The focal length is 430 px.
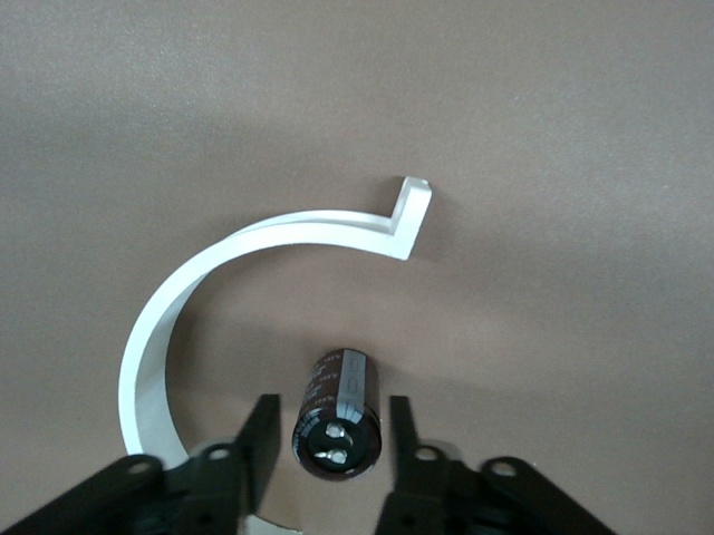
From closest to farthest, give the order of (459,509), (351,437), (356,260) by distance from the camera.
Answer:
(459,509)
(351,437)
(356,260)

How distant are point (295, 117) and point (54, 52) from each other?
91 mm

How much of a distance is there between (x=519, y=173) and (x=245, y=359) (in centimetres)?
13.2

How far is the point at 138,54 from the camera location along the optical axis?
15.6 cm

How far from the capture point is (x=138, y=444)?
0.167m

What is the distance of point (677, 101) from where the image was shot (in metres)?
0.152

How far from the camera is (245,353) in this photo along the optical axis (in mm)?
182

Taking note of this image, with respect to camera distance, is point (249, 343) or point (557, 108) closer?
point (557, 108)

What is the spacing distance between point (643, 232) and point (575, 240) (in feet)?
0.084

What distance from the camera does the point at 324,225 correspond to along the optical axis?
0.474ft

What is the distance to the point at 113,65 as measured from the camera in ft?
0.515

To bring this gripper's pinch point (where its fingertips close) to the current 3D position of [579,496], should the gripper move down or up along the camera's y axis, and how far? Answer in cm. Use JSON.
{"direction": "down", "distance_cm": 3.9}

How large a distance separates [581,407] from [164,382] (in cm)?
17.9

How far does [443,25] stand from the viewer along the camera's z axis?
0.490ft

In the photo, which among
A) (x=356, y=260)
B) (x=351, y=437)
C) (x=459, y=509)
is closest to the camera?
(x=459, y=509)

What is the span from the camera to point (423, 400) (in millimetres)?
185

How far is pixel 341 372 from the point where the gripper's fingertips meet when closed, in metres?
0.026

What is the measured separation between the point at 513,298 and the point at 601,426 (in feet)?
0.235

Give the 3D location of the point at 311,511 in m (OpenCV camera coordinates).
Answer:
(-0.023, 0.112, 0.201)

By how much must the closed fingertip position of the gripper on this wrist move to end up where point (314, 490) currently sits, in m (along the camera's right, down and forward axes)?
(-0.011, 0.039, 0.034)

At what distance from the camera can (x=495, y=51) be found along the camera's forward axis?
0.494 feet

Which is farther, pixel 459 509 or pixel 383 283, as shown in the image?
pixel 383 283

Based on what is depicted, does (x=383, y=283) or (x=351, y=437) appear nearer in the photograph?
(x=351, y=437)

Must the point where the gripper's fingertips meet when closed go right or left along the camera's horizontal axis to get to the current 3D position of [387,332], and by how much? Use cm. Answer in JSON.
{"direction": "right", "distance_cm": 2.1}

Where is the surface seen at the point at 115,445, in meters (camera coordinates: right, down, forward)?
(-0.112, 0.079, 0.196)

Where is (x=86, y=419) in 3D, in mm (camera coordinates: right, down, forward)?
(-124, 67, 193)

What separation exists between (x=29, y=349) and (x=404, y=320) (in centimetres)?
16.3
